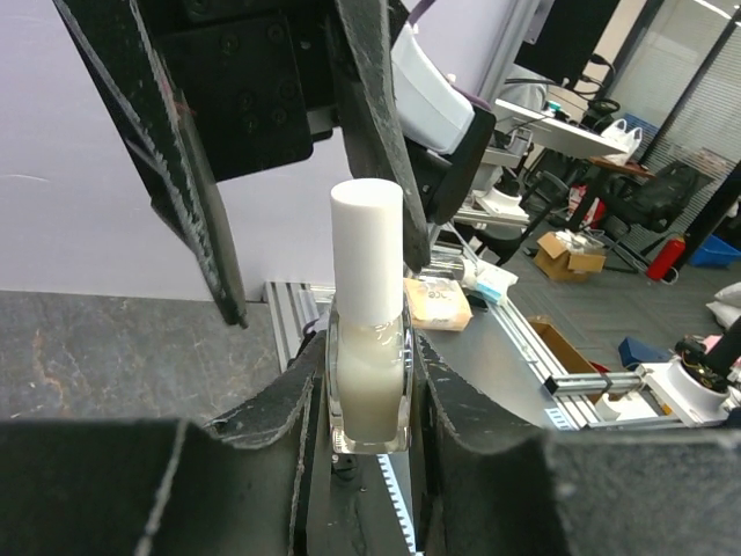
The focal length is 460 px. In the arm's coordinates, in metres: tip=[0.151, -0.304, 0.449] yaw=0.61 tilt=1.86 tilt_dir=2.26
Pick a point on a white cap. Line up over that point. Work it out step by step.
White cap: pixel (366, 205)
Going straight down, the gripper lands at: (372, 336)
Error right in the image ≈ -0.016 m
Error up in the image ≈ -0.032 m, ignoring height (the point only appears above the landing spot because of the viewpoint)
Image right, in the arm's axes = (cos(yaw), sin(yaw)) = (cos(0.61), sin(0.61)) = (0.820, 0.573)
Image up, in the arm's axes = (-sin(yaw), cos(yaw)) = (-0.573, 0.820)
Move = error right · image right + error up · image up = -0.016 · (0.820, 0.573) + (-0.032) · (-0.573, 0.820) = (0.005, -0.035) m
Goal = tip + move = (0.151, -0.304) + (0.005, -0.035) = (0.156, -0.339) m
Distance to move = √(0.005² + (-0.035)²) = 0.035 m
Lined up to begin with (within 0.02 m)? 0.035 ≥ 0.02, so no
